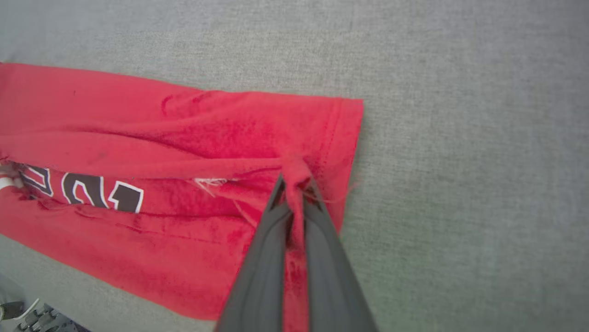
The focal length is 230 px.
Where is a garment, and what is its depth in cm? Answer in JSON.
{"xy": [162, 151], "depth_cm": 15.8}
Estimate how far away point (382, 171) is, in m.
0.126
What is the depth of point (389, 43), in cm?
14.0
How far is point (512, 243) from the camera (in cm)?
10.7
